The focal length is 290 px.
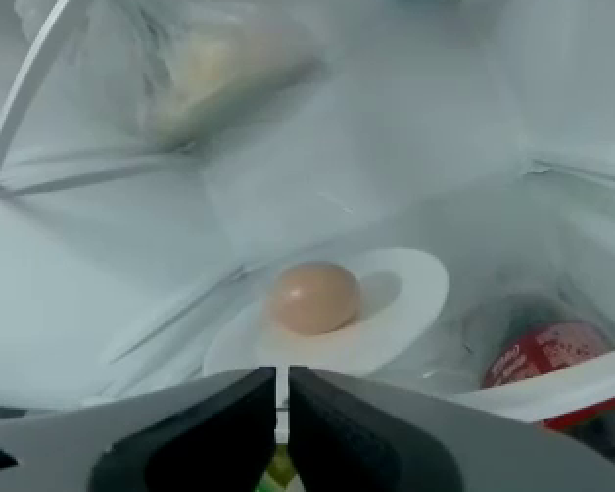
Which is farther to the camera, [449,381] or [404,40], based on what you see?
[449,381]

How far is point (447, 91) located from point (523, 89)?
0.08m

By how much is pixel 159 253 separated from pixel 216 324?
0.376ft

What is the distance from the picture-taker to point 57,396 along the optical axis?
17.6cm

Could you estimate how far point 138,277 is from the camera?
28.3cm

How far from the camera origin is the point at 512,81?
0.23 m

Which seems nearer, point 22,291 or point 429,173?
point 22,291

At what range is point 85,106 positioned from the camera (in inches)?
9.66

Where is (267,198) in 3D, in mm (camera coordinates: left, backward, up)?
(54, -393, 63)

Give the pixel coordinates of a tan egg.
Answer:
[314, 296]

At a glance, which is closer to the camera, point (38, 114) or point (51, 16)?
point (51, 16)

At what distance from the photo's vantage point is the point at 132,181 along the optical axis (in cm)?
30.3

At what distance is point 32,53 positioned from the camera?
3.58 inches

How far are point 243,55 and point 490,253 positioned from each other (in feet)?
1.06

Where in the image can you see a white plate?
(414, 293)

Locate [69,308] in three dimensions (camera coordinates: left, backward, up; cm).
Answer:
(20.3, -21.0, -5.6)

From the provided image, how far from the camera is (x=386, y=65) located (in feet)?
0.95

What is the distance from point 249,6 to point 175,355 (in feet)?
1.20

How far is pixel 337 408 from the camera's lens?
8.0 cm
